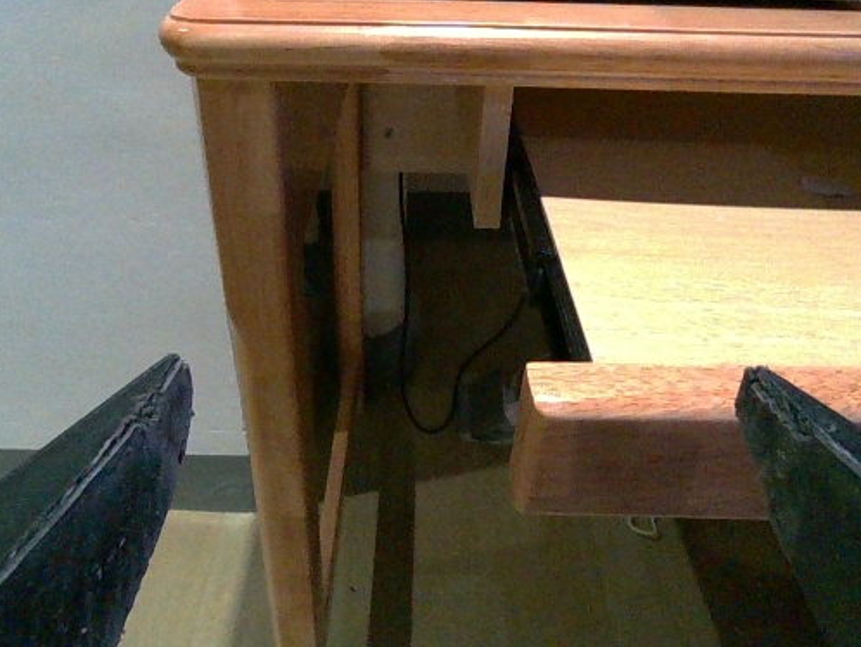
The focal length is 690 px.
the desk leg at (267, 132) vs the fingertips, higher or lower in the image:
higher
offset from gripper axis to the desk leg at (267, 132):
0.073 meters left, then 0.051 meters down
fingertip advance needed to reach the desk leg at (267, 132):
0.236 meters
